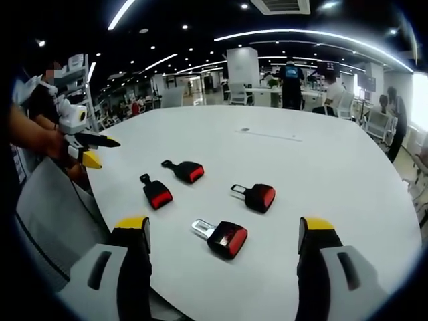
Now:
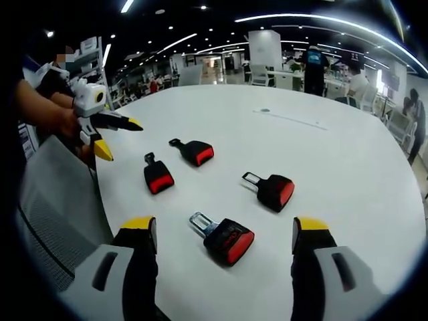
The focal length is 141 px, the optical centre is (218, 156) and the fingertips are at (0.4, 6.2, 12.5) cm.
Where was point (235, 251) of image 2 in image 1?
[234, 245]
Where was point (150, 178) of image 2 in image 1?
[151, 196]
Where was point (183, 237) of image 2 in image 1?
[188, 240]
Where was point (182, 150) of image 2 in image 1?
[175, 170]
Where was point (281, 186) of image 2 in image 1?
[264, 192]
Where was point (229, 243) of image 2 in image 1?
[228, 239]
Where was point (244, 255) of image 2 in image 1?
[242, 248]
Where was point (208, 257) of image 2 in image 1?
[211, 254]
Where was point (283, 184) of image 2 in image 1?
[266, 190]
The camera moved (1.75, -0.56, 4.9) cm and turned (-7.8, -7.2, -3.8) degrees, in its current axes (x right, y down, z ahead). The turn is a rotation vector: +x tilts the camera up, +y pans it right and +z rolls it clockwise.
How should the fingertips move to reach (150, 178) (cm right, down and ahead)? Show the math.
Same point in image 1: (151, 196)
Lens distortion: too large to triangulate
Depth by eye ≈ 23.8 cm
Right of the camera ≈ -12.6 cm
Down from the camera ≈ 4.1 cm
Offset = (right, down, depth) − fingertips = (-12.6, 4.1, 23.8) − (0.4, 6.2, 12.5) = (-13.0, -2.1, 11.3) cm
Between the fingers? no
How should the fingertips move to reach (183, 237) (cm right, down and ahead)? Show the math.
Same point in image 1: (188, 240)
Lens distortion: too large to triangulate
Depth by eye ≈ 17.4 cm
Right of the camera ≈ -5.1 cm
Down from the camera ≈ 11.5 cm
Offset = (right, down, depth) − fingertips = (-5.1, 11.5, 17.4) − (0.4, 6.2, 12.5) = (-5.5, 5.3, 4.9) cm
Between the fingers? no
